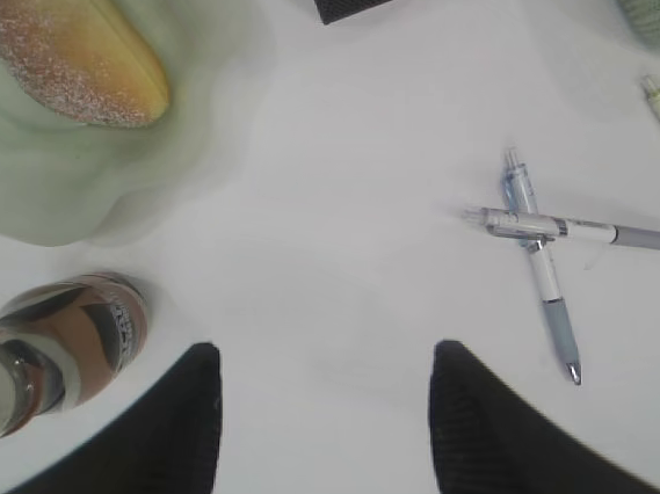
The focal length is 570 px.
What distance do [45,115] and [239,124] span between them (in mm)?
108

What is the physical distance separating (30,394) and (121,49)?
168 millimetres

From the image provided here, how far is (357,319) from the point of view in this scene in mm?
346

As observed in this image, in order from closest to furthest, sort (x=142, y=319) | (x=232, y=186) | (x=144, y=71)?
(x=144, y=71), (x=142, y=319), (x=232, y=186)

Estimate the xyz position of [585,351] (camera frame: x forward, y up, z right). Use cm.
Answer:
(36.1, -6.5, 15.7)

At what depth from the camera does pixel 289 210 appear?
340 millimetres

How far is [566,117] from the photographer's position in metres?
0.353

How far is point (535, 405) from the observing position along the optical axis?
1.179 ft

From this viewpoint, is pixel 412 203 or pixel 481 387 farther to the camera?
pixel 412 203

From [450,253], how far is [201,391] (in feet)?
0.878

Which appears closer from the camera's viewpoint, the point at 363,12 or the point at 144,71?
the point at 144,71

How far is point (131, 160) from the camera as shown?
12.13 inches

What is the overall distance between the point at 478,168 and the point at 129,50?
0.208 meters

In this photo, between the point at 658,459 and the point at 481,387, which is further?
the point at 658,459

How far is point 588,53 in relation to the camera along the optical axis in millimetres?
353

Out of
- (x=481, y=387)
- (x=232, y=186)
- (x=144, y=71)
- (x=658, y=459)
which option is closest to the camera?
(x=481, y=387)

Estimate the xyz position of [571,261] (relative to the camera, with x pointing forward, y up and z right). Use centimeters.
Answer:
(35.7, -0.9, 14.8)

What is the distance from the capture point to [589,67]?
35.3cm

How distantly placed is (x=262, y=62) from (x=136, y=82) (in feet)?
0.270

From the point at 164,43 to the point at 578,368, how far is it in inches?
12.20

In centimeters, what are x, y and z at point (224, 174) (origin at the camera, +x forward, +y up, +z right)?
(33.6, 4.3, -6.3)

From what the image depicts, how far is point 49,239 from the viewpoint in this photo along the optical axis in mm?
298

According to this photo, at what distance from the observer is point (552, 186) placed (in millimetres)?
354
